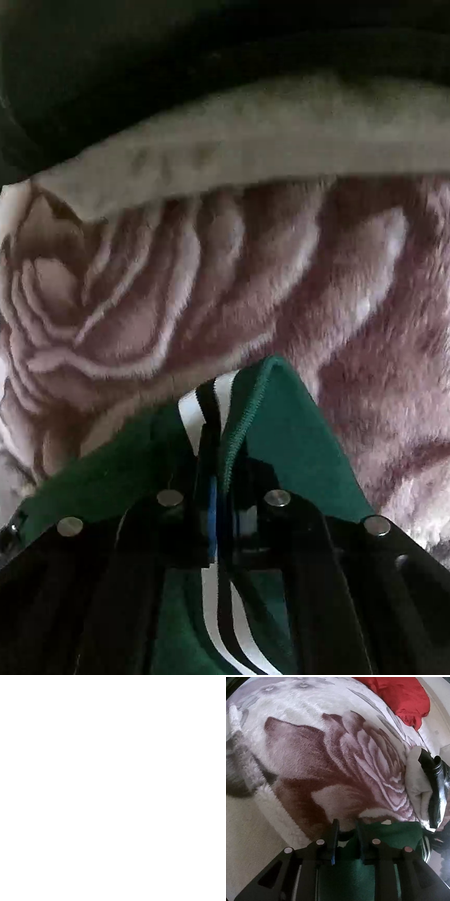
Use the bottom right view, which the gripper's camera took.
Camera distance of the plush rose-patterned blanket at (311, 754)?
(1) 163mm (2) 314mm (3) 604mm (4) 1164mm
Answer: (1) 163mm
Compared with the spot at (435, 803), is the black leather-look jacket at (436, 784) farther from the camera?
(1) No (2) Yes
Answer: (1) No
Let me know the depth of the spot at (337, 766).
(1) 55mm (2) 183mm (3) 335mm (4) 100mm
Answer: (2) 183mm
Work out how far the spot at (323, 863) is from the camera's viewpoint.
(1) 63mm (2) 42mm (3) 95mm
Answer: (1) 63mm
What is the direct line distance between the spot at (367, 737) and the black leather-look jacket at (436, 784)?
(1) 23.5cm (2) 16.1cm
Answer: (1) 23.5cm
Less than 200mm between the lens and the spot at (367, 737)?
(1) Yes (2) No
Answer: (2) No
